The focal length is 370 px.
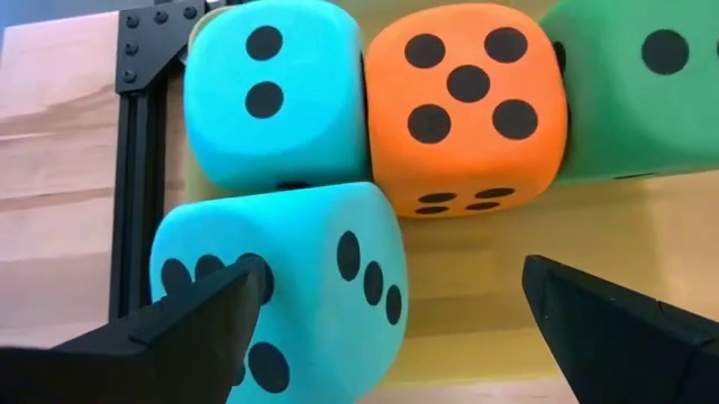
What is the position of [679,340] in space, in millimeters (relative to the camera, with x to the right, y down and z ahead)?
(53, 23, 60)

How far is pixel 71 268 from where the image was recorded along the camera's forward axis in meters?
0.231

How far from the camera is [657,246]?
0.202 meters

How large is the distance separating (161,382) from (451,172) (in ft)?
0.372

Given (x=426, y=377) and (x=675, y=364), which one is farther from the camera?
(x=426, y=377)

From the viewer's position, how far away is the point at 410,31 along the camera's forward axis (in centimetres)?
14.9

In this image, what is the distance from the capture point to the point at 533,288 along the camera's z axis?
0.102 metres

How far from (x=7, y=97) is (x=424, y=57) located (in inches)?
12.23

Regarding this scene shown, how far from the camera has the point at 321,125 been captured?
0.475 feet

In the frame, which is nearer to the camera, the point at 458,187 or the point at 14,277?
the point at 458,187

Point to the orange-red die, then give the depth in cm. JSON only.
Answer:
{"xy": [466, 107], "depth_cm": 14.1}

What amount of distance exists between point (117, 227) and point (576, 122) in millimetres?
248

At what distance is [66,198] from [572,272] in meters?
0.296

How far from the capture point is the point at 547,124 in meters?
0.137

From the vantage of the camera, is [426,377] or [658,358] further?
[426,377]

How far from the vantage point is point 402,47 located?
0.148 metres

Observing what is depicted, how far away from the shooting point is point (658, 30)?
12.9 cm

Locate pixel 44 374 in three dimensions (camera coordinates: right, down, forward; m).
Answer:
(-0.037, 0.019, 0.041)
